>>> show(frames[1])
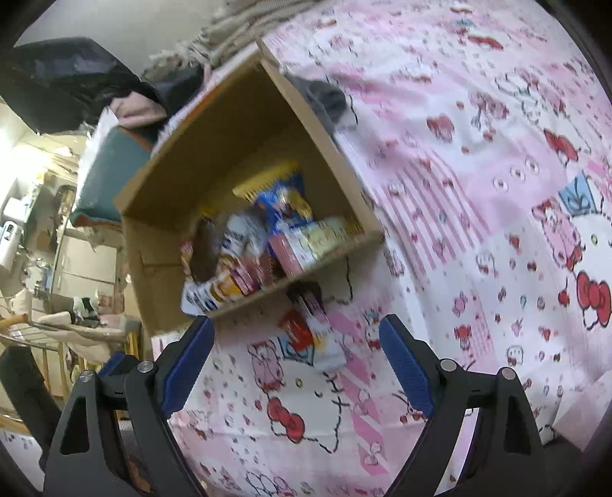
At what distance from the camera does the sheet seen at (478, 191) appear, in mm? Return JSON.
{"value_mm": 151}
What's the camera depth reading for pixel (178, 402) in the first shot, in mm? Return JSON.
{"value_mm": 64}
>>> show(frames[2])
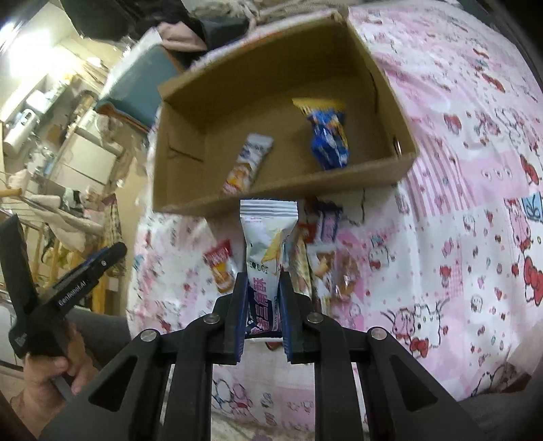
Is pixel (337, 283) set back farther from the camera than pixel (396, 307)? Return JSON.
{"value": true}
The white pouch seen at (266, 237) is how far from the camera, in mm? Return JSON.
{"value_mm": 106}
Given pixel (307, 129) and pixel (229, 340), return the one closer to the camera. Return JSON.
{"value": "pixel (229, 340)"}
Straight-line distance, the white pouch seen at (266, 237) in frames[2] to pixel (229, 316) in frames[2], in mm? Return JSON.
{"value_mm": 44}
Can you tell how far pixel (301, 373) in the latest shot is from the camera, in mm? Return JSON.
{"value_mm": 172}
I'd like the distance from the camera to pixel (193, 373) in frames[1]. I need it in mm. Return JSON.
{"value_mm": 81}
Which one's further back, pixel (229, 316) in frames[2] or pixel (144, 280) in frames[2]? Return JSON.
{"value": "pixel (144, 280) in frames[2]"}
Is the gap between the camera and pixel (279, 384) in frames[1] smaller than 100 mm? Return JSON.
{"value": false}
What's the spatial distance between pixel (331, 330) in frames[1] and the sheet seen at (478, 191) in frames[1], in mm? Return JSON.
{"value_mm": 187}
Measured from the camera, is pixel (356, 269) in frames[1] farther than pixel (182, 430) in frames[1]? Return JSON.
{"value": false}
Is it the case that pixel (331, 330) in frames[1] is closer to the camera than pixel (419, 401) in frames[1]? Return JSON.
{"value": false}
